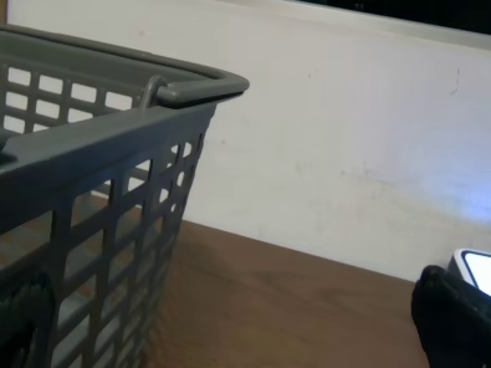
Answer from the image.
For the hand to aim right at the basket at (6, 224), up or down according to its camera? Return JSON.
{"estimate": "up"}
